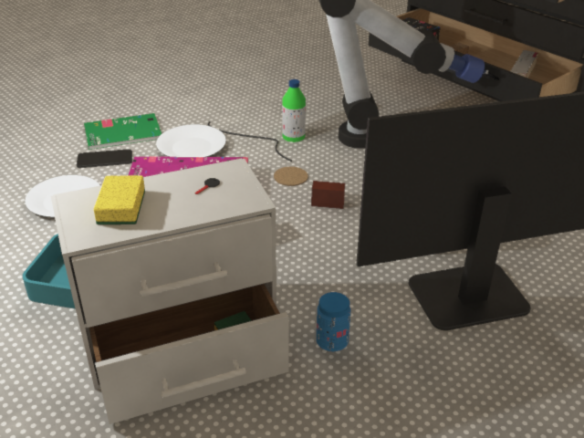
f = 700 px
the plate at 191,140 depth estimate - 2.0 meters
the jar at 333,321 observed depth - 1.3 meters
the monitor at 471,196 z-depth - 1.3 meters
